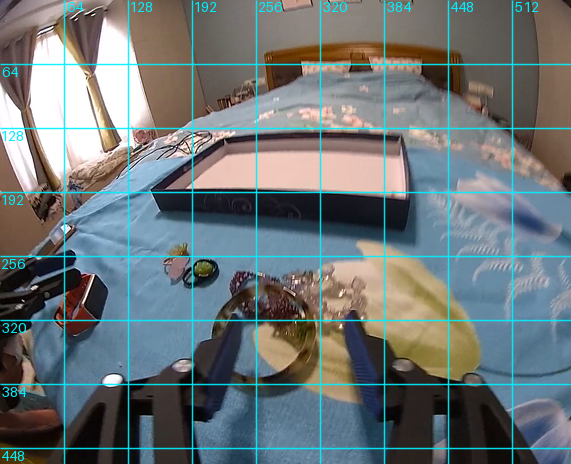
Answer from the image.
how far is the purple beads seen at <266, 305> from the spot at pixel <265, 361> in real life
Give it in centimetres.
3.5
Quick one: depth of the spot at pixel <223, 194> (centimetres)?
24.5
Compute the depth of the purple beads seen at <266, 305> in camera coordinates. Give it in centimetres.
14.8
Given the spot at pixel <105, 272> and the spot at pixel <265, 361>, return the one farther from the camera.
spot at pixel <105, 272>
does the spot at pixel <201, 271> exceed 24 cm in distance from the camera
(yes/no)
no
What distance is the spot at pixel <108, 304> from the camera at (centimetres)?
18.1
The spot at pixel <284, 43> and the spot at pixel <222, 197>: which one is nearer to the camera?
spot at pixel <222, 197>
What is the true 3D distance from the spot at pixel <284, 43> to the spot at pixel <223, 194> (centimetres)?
248.4
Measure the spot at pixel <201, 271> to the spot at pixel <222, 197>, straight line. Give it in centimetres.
9.1
